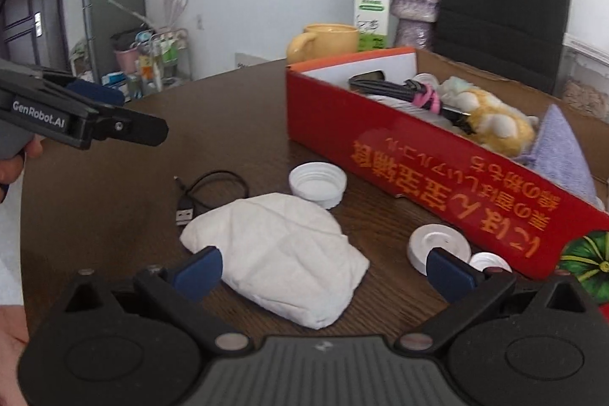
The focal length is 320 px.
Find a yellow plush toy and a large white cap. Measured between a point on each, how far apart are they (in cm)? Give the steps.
Yellow plush toy: at (494, 120), depth ≈ 22.6 cm
Large white cap: at (317, 185), depth ≈ 23.1 cm
Offset in the image plane ≈ 15.2 cm
Depth offset = 23.1 − 22.6 = 0.5 cm
Straight-line distance = √(offset in the image plane² + depth offset²) = √(15.2² + 0.5²) = 15.2 cm
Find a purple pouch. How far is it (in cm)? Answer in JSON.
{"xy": [566, 153], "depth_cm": 19.4}
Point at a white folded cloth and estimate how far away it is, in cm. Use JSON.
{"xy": [274, 242], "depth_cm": 17.9}
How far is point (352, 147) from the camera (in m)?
0.244
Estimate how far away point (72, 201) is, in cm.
21.4
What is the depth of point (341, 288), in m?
0.158
